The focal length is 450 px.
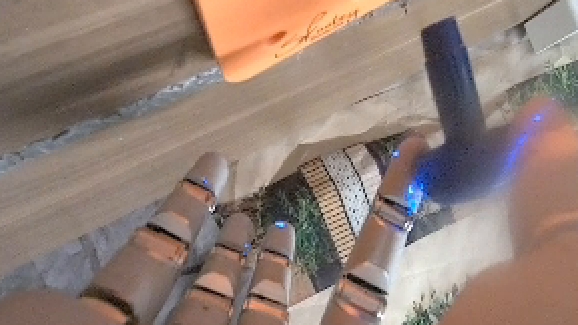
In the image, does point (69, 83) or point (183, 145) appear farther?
point (183, 145)

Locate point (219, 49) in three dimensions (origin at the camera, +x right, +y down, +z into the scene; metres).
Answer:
(-0.025, -0.036, 0.170)

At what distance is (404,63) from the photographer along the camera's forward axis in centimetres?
47.3

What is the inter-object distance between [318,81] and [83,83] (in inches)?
8.13

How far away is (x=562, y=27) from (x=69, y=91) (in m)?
0.65

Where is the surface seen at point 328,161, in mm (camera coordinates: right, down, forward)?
(45, 2, 519)

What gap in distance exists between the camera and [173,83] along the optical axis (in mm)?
205

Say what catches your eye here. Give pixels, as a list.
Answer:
- blue peg toy (452,91)

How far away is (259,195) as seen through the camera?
0.49 metres

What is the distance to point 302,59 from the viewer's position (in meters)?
0.27

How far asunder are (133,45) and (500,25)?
0.54 metres

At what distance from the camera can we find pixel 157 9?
0.481 feet

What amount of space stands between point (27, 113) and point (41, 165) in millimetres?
57

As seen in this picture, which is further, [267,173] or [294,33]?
[267,173]

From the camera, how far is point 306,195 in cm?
49.6

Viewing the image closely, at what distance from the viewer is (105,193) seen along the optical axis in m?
0.32

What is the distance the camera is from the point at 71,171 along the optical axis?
0.781 feet

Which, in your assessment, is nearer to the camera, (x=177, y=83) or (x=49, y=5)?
(x=49, y=5)
